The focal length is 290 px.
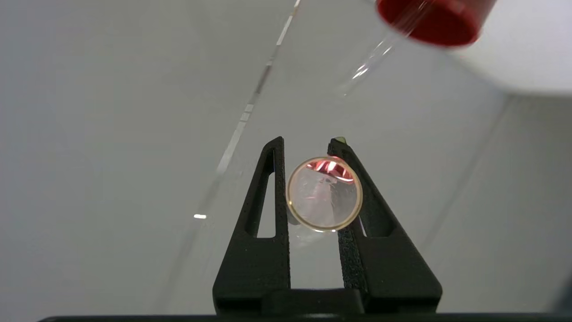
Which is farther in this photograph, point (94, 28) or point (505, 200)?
point (505, 200)

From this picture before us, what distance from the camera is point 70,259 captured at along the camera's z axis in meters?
0.444

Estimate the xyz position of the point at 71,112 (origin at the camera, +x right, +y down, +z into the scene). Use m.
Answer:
(-0.292, -0.065, 0.389)

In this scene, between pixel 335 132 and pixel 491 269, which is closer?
pixel 335 132

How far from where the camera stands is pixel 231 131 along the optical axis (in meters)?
0.434

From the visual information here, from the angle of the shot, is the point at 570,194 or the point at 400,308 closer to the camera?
the point at 400,308

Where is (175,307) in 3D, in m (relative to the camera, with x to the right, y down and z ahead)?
(-0.193, 0.255, 0.503)

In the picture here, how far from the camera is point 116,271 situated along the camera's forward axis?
1.522 feet

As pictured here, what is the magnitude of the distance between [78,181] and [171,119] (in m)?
0.165

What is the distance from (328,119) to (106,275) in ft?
1.424

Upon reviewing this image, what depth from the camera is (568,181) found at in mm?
609

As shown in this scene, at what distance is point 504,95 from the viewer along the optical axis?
51.7 centimetres

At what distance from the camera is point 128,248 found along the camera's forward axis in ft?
1.500

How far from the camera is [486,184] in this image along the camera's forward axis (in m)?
0.565

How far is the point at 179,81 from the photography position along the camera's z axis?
0.400 m

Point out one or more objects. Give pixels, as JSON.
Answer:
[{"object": "clear test tube", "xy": [324, 193]}]

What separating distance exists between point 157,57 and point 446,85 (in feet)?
1.491

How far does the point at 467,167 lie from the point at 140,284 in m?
0.615
